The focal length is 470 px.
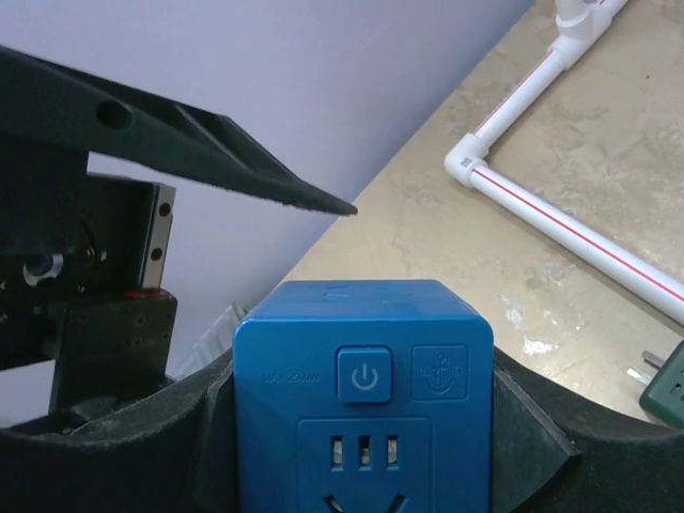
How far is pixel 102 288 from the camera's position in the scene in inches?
7.83

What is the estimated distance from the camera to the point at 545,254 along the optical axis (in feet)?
1.41

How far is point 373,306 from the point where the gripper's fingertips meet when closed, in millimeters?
37

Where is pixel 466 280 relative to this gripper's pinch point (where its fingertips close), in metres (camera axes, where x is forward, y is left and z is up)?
(0.324, -0.121, 0.003)

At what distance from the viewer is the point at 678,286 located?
327 millimetres

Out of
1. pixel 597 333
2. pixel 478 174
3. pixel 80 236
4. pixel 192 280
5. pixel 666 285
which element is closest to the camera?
pixel 80 236

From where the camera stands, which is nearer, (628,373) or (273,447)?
(273,447)

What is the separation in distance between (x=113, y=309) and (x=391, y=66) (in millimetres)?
506

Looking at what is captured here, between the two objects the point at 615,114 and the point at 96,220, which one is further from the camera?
the point at 615,114

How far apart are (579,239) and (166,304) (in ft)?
1.11

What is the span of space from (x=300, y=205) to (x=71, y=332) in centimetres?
9.9

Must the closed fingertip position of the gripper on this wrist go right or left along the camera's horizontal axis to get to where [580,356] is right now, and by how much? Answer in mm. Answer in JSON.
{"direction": "right", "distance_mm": 191}

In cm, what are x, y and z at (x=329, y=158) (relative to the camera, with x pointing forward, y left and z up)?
(62.2, 1.5, 13.0)

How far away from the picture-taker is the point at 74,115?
0.13 metres

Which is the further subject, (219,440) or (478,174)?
(478,174)

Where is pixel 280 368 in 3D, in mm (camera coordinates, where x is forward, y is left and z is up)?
(100, 13, -24)

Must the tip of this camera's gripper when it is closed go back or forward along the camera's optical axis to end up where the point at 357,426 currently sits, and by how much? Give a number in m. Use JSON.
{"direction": "back", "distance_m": 0.049}

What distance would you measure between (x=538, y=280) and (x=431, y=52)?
13.73 inches

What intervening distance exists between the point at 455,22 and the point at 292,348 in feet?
2.02

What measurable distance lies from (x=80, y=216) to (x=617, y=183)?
431 millimetres

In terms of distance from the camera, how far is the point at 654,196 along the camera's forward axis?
0.39 meters

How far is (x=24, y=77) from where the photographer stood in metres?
0.13

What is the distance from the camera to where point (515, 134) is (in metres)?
0.52

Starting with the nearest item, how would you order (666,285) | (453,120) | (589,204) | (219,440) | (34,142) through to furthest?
1. (219,440)
2. (34,142)
3. (666,285)
4. (589,204)
5. (453,120)

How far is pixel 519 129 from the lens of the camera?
51.6 centimetres

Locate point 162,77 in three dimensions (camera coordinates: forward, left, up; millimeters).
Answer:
(488, 183, 183)

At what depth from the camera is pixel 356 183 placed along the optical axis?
662 mm
